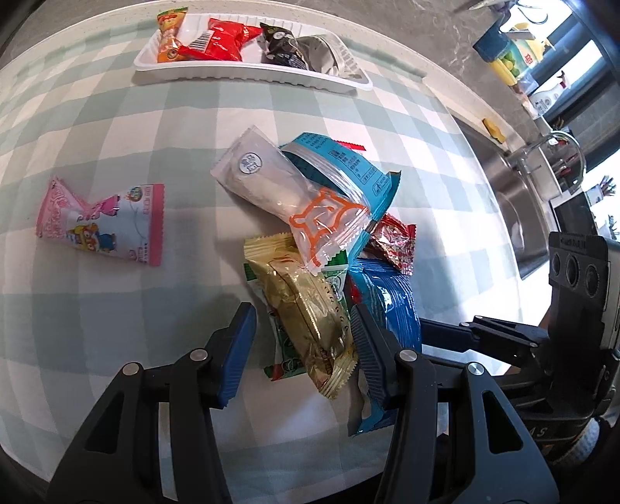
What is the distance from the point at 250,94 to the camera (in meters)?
0.20

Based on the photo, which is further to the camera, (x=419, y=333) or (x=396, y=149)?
(x=396, y=149)

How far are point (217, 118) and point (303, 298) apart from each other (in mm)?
164

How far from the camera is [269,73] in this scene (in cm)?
21.5

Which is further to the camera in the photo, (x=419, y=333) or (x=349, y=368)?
(x=419, y=333)

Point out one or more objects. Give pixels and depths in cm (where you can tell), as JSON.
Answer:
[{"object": "teal packet", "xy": [341, 163], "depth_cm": 16.8}, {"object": "gold packet", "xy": [306, 318], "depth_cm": 12.3}, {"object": "steel sink", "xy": [515, 209]}, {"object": "white tray", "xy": [252, 74], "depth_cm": 20.8}, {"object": "pink packet", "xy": [101, 221], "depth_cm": 11.6}]

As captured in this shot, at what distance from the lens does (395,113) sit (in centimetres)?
27.6

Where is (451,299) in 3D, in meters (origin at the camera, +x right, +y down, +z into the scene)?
(0.163, 0.053, 0.225)

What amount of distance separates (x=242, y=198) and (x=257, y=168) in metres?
0.03

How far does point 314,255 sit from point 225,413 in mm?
120

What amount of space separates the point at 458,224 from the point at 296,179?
0.22 metres

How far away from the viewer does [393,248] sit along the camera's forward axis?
0.19 meters

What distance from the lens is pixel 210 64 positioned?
0.18m

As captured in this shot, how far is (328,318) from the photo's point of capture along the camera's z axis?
12.7 cm

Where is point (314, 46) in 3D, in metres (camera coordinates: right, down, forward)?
(0.016, -0.294, 0.252)

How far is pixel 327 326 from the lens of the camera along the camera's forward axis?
0.407 feet

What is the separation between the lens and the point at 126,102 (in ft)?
0.49

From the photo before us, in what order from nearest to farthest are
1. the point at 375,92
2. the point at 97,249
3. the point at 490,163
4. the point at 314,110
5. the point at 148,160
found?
1. the point at 97,249
2. the point at 148,160
3. the point at 314,110
4. the point at 375,92
5. the point at 490,163
